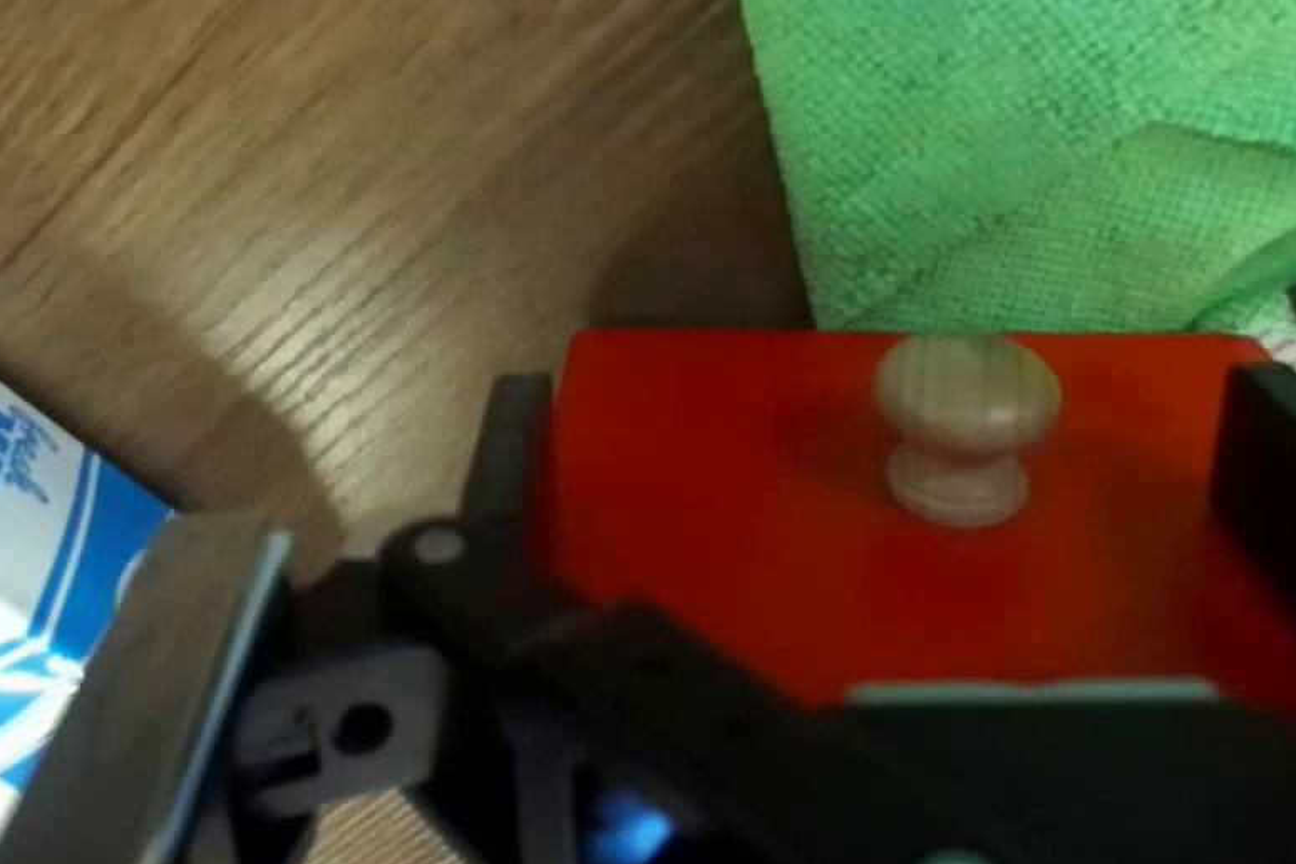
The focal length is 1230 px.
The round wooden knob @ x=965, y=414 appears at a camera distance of 15.9 cm.
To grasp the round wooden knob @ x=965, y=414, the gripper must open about 2.0 cm.
